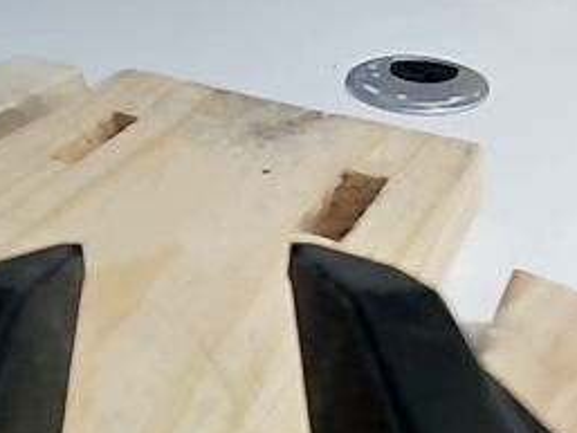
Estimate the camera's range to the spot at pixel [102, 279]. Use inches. 6.1 inches
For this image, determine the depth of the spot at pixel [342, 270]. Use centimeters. 8.9 centimeters
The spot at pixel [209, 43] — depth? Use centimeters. 35.4 centimeters
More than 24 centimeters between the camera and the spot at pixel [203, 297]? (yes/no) no
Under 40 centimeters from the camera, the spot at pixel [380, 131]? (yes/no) yes
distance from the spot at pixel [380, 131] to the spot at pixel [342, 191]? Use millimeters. 32 millimeters
